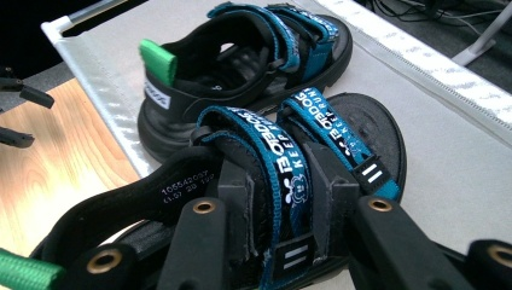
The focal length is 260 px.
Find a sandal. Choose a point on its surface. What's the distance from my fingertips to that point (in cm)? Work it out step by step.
Where the fingertips would meet: pixel (276, 160), depth ~ 11.2 cm
Sandal: pixel (263, 52), depth ~ 15.9 cm
Ahead = object depth - fingertip depth = 15.9 - 11.2 = 4.7 cm
Right of the fingertips ~ -0.4 cm
Down from the fingertips ~ -6.3 cm
Total distance = sqrt(ahead**2 + right**2 + down**2) = sqrt(4.7**2 + (-0.4)**2 + (-6.3)**2) = 7.9 cm
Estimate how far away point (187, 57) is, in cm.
19.3
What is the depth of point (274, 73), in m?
0.162
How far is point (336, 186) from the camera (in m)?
0.072
